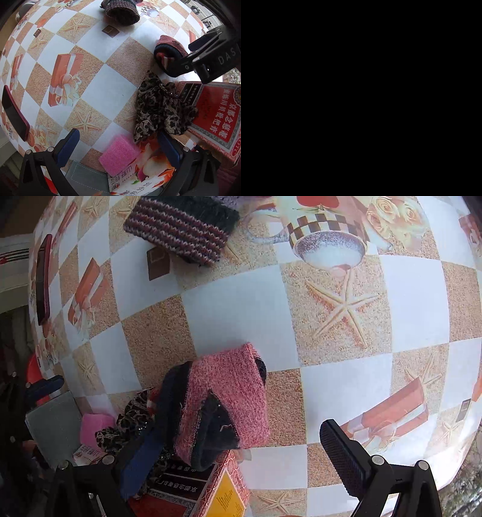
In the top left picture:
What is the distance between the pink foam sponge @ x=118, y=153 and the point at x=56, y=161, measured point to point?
9.5 cm
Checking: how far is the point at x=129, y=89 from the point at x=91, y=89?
5.7 cm
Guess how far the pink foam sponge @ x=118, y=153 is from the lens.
12.7 cm
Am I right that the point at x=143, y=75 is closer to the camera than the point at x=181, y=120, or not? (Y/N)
N
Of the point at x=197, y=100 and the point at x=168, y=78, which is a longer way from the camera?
the point at x=168, y=78
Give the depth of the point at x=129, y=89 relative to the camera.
14.0 cm
